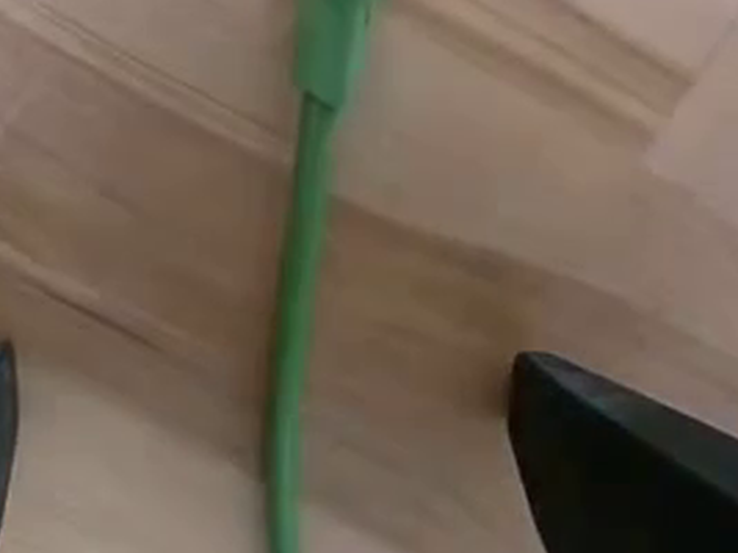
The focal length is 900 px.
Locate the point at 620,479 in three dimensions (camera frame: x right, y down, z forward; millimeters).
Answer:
(23, 19, 91)

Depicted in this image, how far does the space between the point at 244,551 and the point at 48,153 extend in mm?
58

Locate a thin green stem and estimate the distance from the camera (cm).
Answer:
(297,288), 10.8 cm

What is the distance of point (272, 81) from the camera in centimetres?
10.2

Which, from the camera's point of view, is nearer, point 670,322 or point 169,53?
point 169,53

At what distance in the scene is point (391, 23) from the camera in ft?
0.34

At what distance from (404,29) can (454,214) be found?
2.3cm

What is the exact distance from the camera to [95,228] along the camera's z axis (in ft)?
0.34

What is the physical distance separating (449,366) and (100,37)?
58 mm

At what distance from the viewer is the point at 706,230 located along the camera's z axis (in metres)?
0.12

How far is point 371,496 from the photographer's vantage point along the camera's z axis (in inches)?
4.71

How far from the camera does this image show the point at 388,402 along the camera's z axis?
11.6cm

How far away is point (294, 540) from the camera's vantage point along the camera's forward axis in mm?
118

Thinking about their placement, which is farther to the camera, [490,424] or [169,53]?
[490,424]

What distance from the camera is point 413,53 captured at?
104 millimetres

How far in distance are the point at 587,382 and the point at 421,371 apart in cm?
2.1

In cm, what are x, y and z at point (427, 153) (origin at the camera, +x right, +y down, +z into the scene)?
(0.6, -1.5, 10.8)
